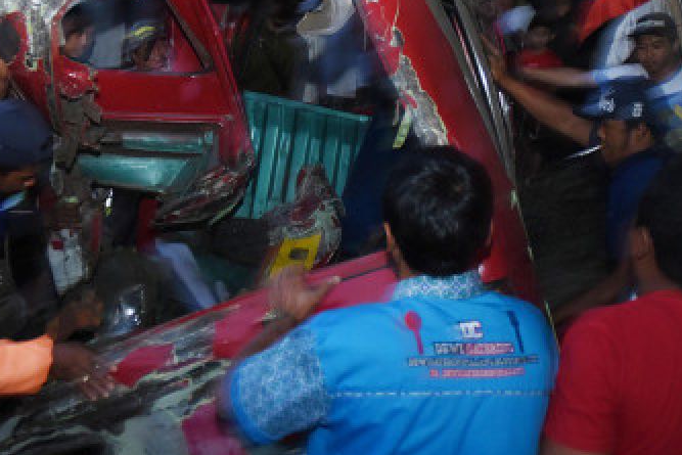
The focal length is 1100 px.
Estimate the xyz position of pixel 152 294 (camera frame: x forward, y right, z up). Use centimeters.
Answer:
(409, -71, -25)

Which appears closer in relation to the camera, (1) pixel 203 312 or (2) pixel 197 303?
(1) pixel 203 312

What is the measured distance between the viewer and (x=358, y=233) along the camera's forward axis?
428 centimetres

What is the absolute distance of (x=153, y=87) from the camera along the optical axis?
4.27 metres

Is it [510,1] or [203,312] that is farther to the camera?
[510,1]

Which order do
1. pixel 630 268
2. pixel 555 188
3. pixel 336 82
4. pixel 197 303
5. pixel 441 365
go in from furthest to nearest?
pixel 555 188 > pixel 336 82 > pixel 197 303 > pixel 630 268 > pixel 441 365

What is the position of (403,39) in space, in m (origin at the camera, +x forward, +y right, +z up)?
(3.56, 0.20, 0.60)

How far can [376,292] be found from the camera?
3335mm

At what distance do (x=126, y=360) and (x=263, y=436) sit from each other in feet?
4.95

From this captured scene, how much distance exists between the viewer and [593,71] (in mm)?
6847

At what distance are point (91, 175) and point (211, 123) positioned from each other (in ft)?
2.13

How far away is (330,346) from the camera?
2070mm

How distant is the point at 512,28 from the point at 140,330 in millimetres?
5064

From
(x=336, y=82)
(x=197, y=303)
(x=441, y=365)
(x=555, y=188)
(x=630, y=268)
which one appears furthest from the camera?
(x=555, y=188)

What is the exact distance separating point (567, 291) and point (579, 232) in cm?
97

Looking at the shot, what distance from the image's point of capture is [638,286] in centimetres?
285

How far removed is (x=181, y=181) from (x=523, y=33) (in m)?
4.40

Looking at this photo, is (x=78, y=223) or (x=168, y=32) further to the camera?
(x=168, y=32)

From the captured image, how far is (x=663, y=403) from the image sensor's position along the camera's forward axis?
2.24 meters

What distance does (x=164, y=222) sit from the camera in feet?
14.1

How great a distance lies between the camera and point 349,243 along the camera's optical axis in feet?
14.1

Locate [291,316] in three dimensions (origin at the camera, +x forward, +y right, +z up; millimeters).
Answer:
(2532, -113, -205)

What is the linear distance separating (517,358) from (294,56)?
357 centimetres
